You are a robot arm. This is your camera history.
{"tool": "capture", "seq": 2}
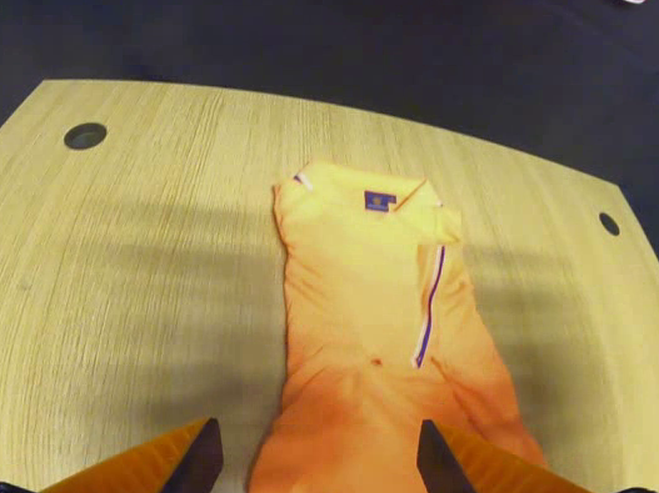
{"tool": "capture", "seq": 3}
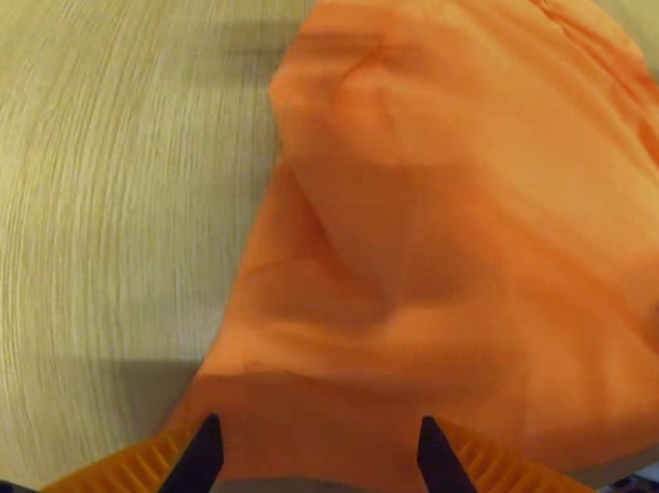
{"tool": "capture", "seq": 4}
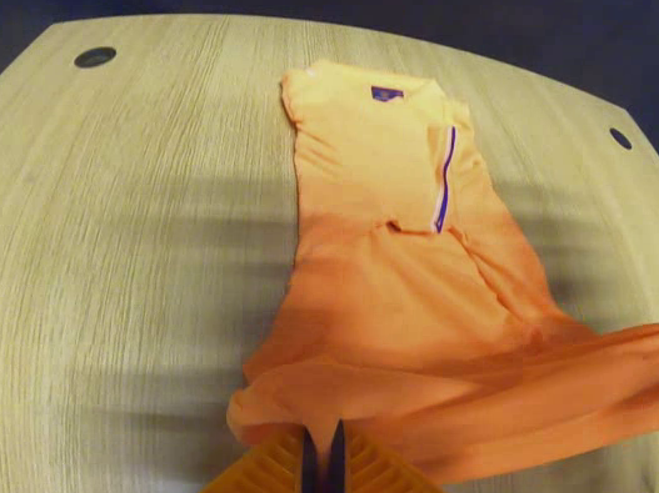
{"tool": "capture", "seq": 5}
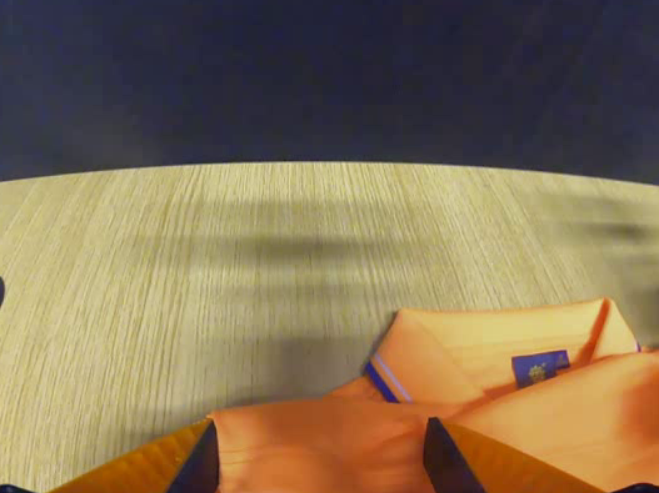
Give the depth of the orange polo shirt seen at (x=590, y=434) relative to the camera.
16.3cm
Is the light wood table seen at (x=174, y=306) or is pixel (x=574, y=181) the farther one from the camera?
pixel (x=574, y=181)
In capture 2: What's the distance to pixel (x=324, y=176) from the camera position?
46.8cm
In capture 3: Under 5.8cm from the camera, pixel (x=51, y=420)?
no
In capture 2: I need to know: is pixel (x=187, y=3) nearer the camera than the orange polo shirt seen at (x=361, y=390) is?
no
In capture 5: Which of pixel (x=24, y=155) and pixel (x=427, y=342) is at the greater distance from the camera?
pixel (x=24, y=155)
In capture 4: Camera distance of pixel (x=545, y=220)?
39.5cm
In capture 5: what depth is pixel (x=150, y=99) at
25.9cm
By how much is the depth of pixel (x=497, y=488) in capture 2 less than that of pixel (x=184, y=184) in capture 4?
24.5cm
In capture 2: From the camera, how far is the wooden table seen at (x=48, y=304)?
29.8cm
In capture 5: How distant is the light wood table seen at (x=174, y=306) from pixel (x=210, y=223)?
8.0cm
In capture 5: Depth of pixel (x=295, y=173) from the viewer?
31.8cm
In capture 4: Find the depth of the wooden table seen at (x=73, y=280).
26.5cm
